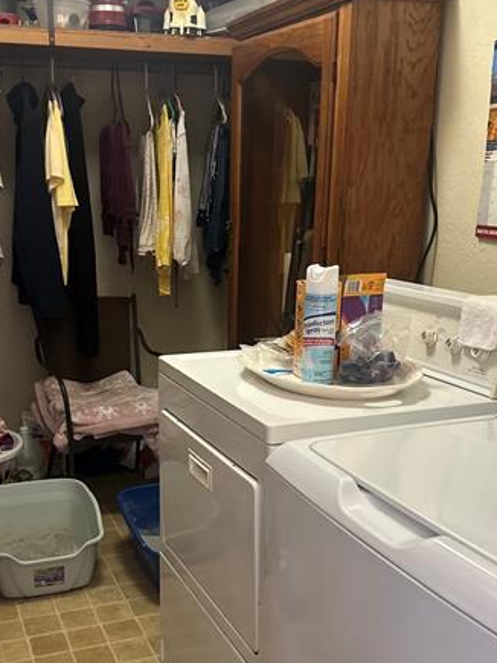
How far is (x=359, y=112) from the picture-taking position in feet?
7.44

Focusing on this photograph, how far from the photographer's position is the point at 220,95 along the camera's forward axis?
352cm

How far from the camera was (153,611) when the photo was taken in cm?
259

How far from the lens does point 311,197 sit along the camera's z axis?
2.54 m

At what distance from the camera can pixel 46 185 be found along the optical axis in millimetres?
3145

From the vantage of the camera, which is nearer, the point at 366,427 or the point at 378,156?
the point at 366,427

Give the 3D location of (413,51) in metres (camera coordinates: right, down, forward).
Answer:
(0.43, -0.74, 2.28)

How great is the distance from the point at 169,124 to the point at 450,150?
1335 millimetres

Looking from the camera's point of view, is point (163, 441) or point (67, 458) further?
point (67, 458)

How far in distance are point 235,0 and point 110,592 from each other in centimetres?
233

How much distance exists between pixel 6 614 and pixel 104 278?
1.64 metres

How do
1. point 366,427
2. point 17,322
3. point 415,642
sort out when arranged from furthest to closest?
1. point 17,322
2. point 366,427
3. point 415,642

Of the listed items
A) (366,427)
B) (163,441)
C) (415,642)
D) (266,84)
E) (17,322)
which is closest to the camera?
(415,642)

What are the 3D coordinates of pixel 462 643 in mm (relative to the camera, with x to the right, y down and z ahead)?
(245, 357, 913)

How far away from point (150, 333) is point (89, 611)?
153cm

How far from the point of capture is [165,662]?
7.41 ft

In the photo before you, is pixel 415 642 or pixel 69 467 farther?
pixel 69 467

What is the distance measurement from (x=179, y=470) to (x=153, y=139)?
173 cm

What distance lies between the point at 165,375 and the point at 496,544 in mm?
1158

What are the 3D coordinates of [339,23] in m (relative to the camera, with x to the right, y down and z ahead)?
(0.23, -0.80, 2.26)

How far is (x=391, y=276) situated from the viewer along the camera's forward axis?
93.3 inches

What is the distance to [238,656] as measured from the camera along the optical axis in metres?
1.72

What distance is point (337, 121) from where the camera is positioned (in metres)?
2.27
